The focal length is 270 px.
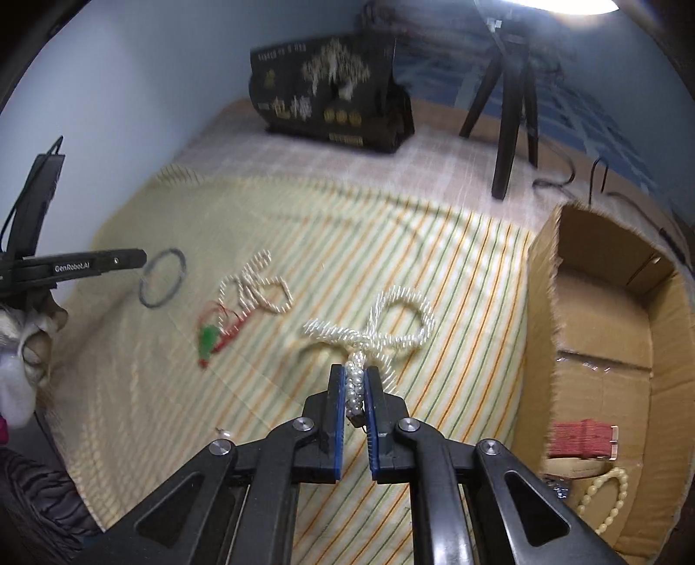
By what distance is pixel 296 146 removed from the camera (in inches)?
12.14

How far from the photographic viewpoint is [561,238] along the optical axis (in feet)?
0.51

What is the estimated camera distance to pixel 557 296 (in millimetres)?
162

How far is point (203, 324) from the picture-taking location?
20.4 centimetres

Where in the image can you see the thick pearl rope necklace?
[393, 324]

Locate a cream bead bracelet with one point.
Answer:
[608,500]

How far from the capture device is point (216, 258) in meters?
0.23

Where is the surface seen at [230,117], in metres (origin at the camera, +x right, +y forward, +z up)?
(-0.243, 0.415, 0.379)

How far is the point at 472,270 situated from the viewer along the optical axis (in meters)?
0.19

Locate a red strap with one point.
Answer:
[582, 439]

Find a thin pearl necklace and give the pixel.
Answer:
(256,287)

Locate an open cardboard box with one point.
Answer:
(608, 330)

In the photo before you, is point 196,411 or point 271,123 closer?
point 196,411

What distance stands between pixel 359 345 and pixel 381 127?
9.15 inches

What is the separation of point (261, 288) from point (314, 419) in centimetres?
15.3

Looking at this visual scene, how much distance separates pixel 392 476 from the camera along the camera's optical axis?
0.06m

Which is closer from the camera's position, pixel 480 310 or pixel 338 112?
pixel 480 310

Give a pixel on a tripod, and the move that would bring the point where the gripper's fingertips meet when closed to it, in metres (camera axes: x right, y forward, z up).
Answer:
[508, 109], offset (0.152, 0.043, 0.222)

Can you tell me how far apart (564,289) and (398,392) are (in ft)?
0.52

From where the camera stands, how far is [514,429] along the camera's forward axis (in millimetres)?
134

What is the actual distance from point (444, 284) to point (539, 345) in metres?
0.09

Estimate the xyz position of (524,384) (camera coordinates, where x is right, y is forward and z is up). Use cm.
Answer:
(11.3, 14.1, -5.3)

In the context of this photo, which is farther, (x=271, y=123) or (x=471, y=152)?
(x=271, y=123)
